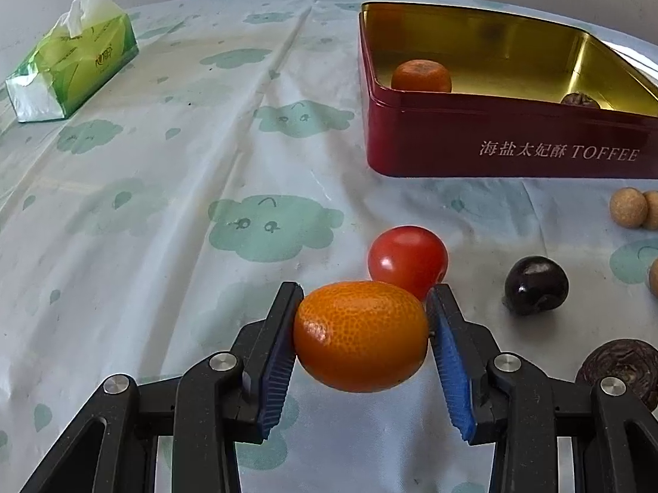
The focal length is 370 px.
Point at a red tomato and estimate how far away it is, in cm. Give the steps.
Position in the image: (406, 256)
Edge pixels: (373, 243), (444, 273)
Size in pixels = √((444 - 373)² + (273 - 243)²) = 77 px
Real size ≈ 3.0 cm
Distance = focal length × real size / size in pixels = 370 × 3.0 / 77 = 14.4 cm
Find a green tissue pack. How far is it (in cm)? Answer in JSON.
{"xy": [91, 41], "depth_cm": 26.2}
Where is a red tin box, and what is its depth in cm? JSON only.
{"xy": [503, 122], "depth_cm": 17.9}
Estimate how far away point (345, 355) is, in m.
0.094
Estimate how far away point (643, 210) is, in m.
0.166
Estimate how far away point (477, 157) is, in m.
0.194
